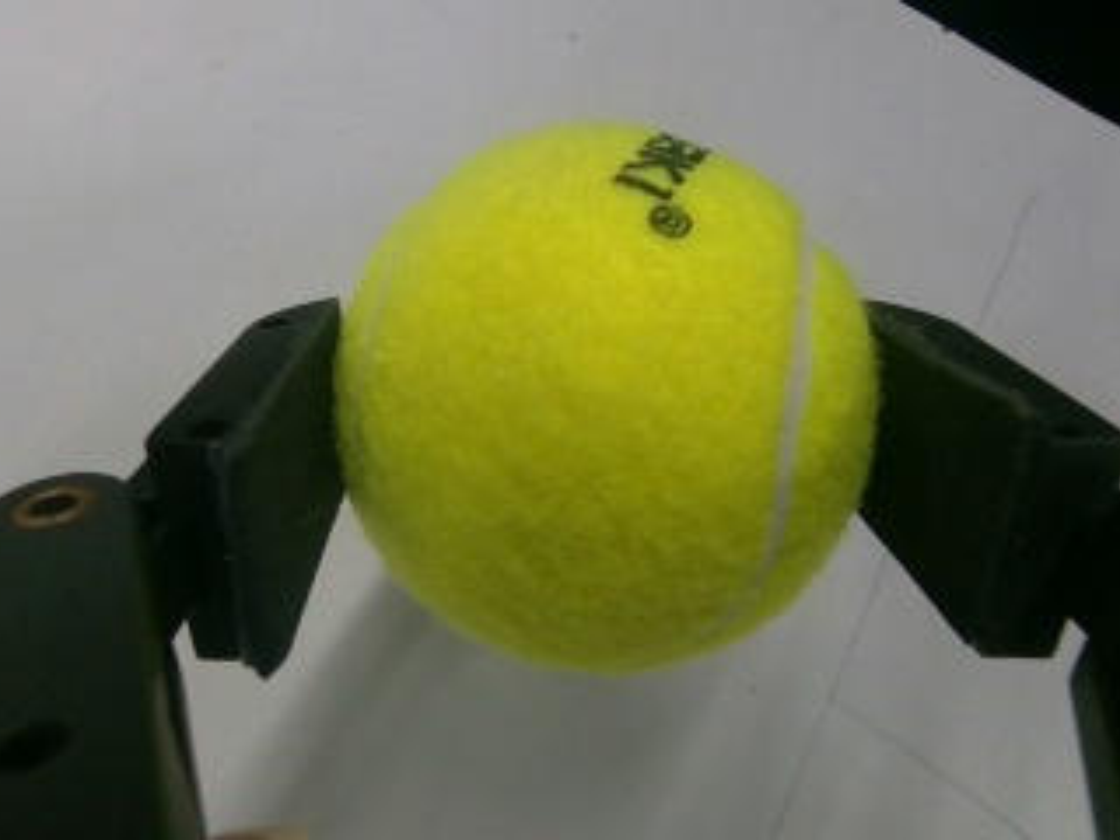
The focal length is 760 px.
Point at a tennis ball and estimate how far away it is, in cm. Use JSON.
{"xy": [603, 376], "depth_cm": 6.1}
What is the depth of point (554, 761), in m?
0.144
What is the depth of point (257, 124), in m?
0.198
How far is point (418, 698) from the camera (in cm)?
14.4
